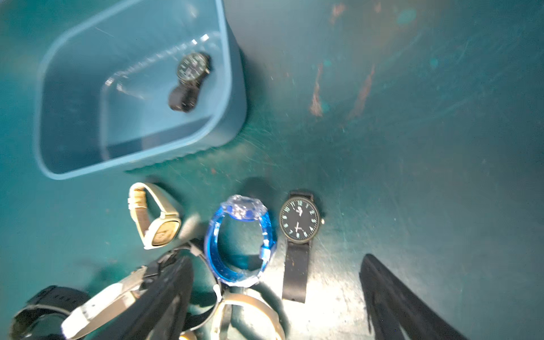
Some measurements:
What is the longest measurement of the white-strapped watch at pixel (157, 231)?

3.2 inches

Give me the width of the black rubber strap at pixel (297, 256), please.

0.9 inches

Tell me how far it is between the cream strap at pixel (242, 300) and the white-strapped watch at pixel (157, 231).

4.4 inches

